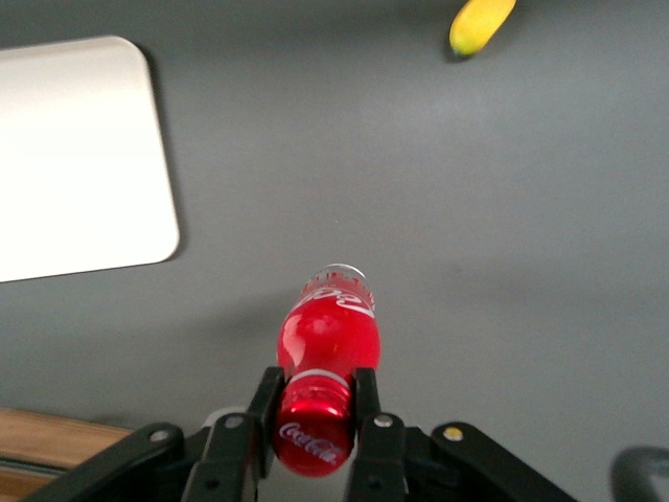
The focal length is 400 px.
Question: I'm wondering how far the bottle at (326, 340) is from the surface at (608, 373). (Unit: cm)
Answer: 54.3 centimetres

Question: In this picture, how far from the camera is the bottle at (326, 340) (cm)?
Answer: 15.6 centimetres

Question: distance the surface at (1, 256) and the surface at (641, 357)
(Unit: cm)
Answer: 83.6 centimetres

